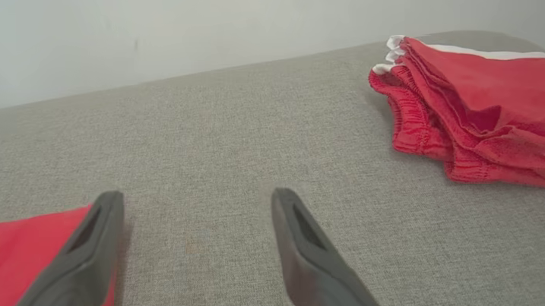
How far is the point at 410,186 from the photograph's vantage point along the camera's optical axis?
10.03 inches

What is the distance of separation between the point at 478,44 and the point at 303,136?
26.3 centimetres

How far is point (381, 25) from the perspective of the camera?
60.6 centimetres

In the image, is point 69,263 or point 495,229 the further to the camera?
point 495,229

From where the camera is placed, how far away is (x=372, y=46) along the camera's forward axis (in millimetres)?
463

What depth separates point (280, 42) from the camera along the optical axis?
0.60m

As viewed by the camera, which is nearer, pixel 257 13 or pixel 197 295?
pixel 197 295

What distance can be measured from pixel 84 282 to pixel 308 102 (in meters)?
0.29

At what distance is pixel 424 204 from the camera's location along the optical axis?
242 millimetres

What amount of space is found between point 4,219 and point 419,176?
11.59 inches

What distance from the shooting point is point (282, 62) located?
0.44 m

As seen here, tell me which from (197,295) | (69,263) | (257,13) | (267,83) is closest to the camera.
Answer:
(69,263)

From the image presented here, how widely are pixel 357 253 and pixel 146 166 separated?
0.17 meters

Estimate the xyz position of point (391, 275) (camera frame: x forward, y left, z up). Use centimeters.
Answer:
(20.5, -6.3, -6.5)

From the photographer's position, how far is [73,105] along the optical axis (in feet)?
1.31

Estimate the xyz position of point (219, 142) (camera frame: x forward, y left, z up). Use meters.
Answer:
(0.304, 0.044, 0.009)

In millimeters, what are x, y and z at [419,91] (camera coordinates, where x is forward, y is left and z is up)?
(283, -100, 42)

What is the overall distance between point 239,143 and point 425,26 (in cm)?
43.9

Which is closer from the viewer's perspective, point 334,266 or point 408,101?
point 334,266

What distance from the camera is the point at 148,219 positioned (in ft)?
0.78

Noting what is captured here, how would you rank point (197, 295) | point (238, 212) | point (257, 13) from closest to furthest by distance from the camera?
1. point (197, 295)
2. point (238, 212)
3. point (257, 13)

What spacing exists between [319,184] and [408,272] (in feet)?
0.26

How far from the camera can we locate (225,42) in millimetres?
586
